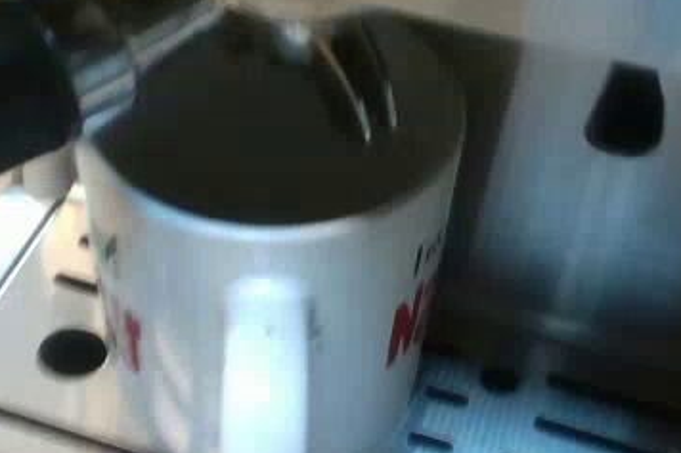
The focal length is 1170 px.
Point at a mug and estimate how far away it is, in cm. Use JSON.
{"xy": [266, 245], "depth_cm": 21.7}
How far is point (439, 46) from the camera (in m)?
0.262
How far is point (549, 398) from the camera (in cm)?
30.9
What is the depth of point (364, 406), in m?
0.271
